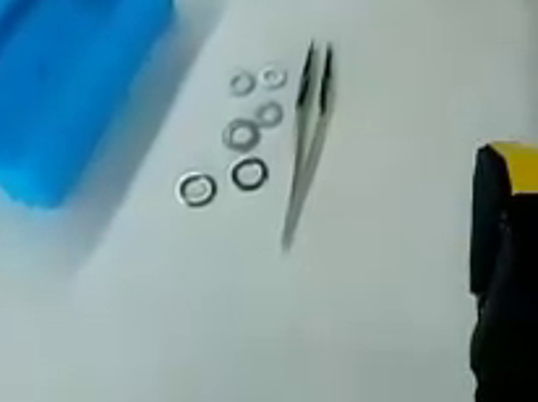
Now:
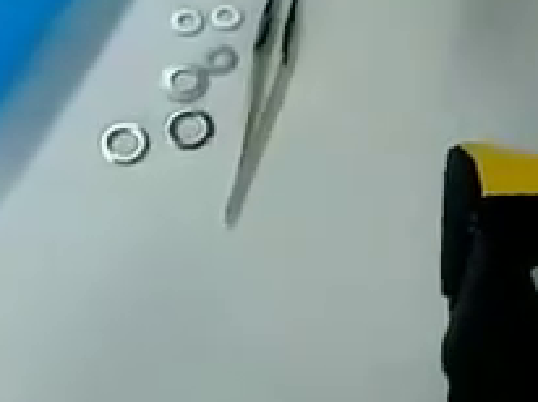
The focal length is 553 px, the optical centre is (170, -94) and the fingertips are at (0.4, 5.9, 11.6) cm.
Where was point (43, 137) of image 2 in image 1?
[125, 191]
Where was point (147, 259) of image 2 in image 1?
[219, 284]
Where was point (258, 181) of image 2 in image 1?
[306, 214]
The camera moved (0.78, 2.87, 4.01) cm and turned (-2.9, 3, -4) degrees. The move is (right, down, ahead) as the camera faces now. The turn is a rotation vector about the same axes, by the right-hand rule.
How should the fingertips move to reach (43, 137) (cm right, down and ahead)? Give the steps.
Match in image 1: (125, 191)
Lens distortion: too large to triangulate
Estimated depth ≈ 20.2 cm
Right of the camera ≈ -5.1 cm
Down from the camera ≈ 9.1 cm
From the fingertips = (right, down, depth) - fingertips = (-5.1, 9.1, 20.2) - (0.4, 5.9, 11.6) = (-5.5, 3.2, 8.6) cm
Between the fingers? no
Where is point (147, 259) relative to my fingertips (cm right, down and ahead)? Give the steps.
Match in image 1: (219, 284)
Lens distortion: too large to triangulate
Estimated depth ≈ 16.1 cm
Right of the camera ≈ -0.8 cm
Down from the camera ≈ 12.1 cm
From the fingertips = (right, down, depth) - fingertips = (-0.8, 12.1, 16.1) - (0.4, 5.9, 11.6) = (-1.2, 6.2, 4.5) cm
Between the fingers? no
